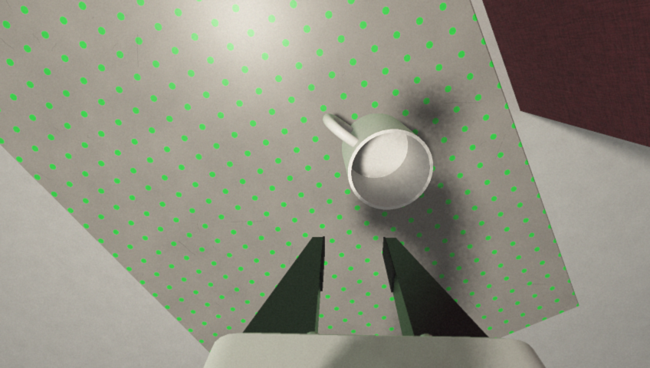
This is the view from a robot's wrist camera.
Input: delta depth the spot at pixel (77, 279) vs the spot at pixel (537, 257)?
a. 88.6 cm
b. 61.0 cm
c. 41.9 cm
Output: a
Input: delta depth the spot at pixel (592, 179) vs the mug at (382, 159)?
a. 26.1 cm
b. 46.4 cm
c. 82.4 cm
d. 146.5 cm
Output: c
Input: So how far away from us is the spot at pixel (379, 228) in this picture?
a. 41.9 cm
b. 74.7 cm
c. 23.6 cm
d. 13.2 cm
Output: a
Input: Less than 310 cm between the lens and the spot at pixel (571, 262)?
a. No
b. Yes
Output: b
